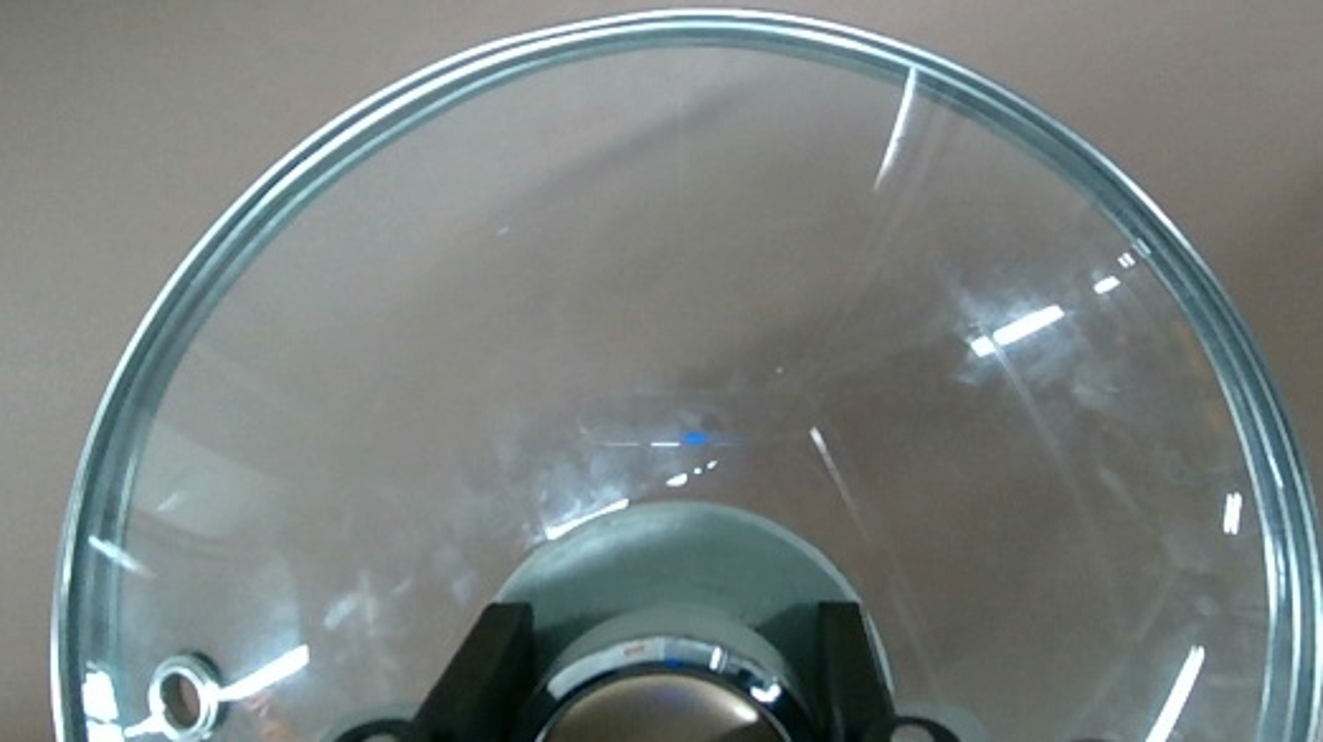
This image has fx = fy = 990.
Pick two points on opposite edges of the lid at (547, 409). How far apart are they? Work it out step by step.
Real size: about 23.0 cm
Opposite edges: (112, 387), (1294, 447)
Apparent size = sqrt((1294 - 112)^2 + (447 - 387)^2) = 1184 px
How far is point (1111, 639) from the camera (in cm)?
35.1
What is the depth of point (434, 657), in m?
0.23
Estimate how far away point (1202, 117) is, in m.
0.37
